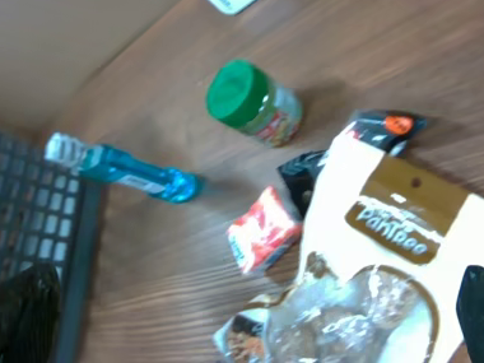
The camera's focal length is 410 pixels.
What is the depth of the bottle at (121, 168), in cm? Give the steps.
Physical size ≈ 17.7 cm
Edges: (47, 147), (198, 190)
Apparent size = √((198 − 47)² + (190 − 147)²) = 157 px
Depth = focal length × physical size / apparent size = 410 × 17.7 / 157 = 46.2 cm
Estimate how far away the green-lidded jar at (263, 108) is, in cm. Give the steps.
Physical size ≈ 9.8 cm
Edges: (214, 80), (297, 128)
Apparent size = √((297 − 214)² + (128 − 80)²) = 96 px
Depth = focal length × physical size / apparent size = 410 × 9.8 / 96 = 41.9 cm
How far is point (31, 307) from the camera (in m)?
0.08
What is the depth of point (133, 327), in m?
0.51
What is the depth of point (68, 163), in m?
0.44
